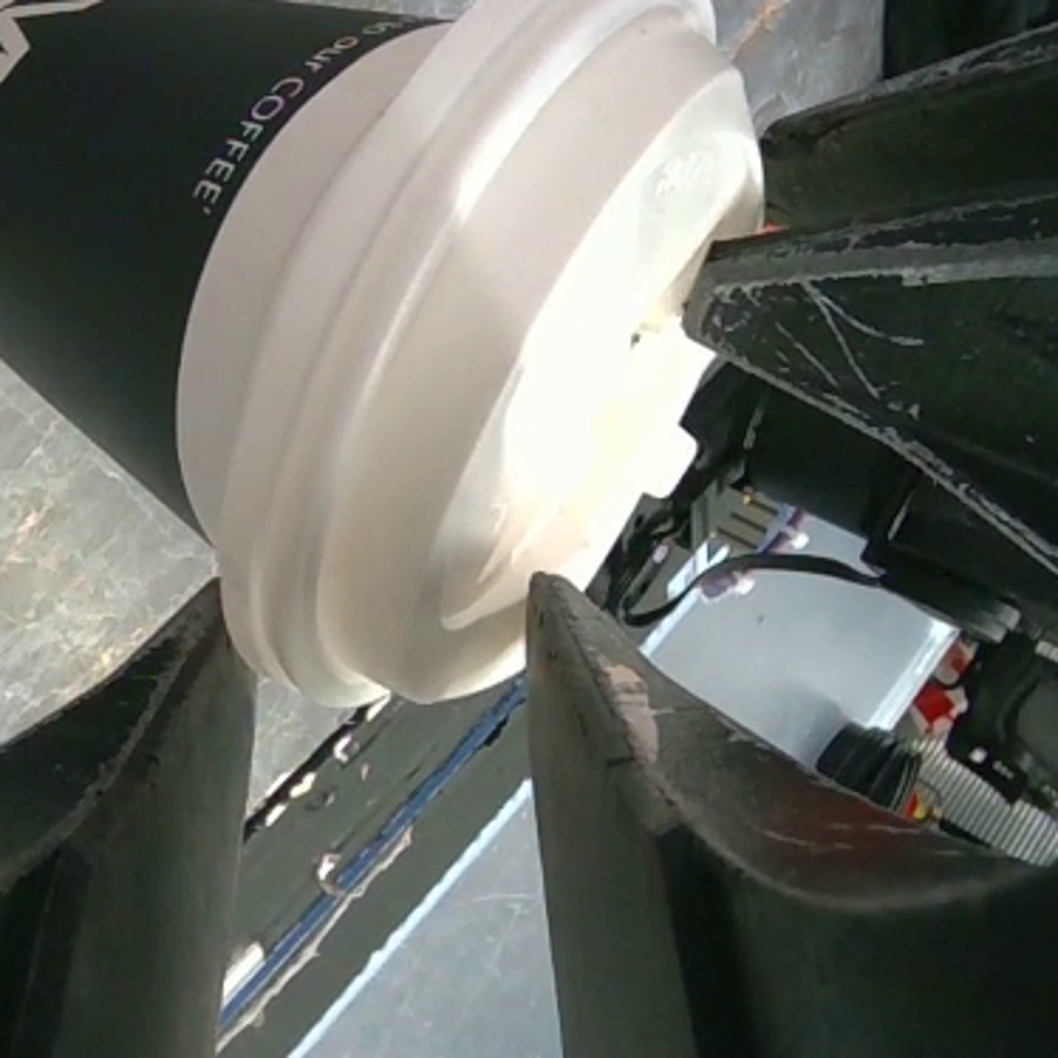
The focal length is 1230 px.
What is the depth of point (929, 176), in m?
0.142
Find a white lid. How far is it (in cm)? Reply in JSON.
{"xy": [445, 442], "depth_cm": 11.8}
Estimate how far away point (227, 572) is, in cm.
12.6
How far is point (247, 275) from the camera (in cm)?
12.8
